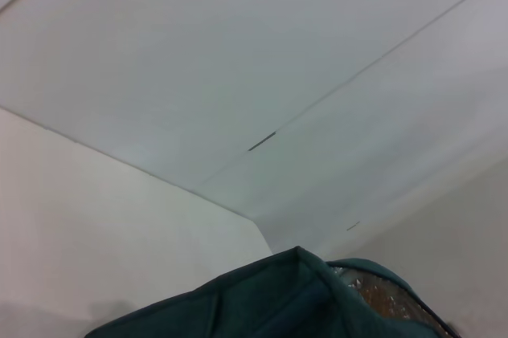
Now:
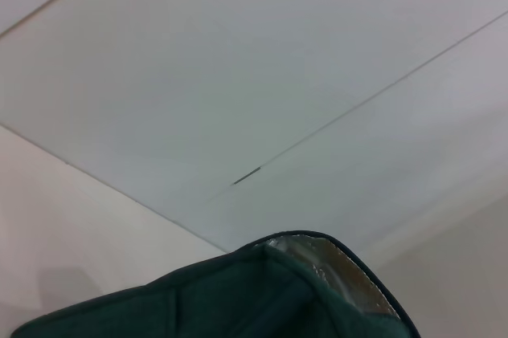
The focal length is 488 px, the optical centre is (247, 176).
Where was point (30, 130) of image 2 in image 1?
[34, 111]
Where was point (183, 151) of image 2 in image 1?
[194, 121]
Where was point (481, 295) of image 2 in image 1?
[507, 244]
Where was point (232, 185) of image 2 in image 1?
[247, 151]
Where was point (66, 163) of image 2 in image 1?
[75, 142]
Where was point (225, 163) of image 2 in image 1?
[238, 130]
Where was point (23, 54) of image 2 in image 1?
[17, 34]
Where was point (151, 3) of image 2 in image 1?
out of view
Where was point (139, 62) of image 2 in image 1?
[139, 33]
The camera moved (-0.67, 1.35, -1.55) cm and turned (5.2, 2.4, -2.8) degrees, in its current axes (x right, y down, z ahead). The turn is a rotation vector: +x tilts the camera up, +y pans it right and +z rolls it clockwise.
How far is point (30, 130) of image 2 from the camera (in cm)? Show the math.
In image 1: (34, 111)
Lens distortion: small
Corrected for the turn = (34, 111) rotated by (-5.2, -2.4, 2.8) degrees = (14, 144)
Disparity in x = 14 − 30 = -16 px
Pixels from centre = 14 − 247 = -233 px
Depth = (focal length × move right − pixels from centre × move ahead) ÷ disparity = (488 × (-0.67) − (-233) × (-1.55)) ÷ (-16) = (-326.96 − 361.15) ÷ (-16) = -688.11 ÷ (-16) = 43.0 cm
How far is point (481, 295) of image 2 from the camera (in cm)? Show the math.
In image 1: (507, 244)
Lens distortion: small
Corrected for the turn = (507, 244) rotated by (-5.2, -2.4, 2.8) degrees = (481, 300)
Disparity in y = 300 − 295 = 5 px, too small to triangulate
Depth ≈ 154.0 cm
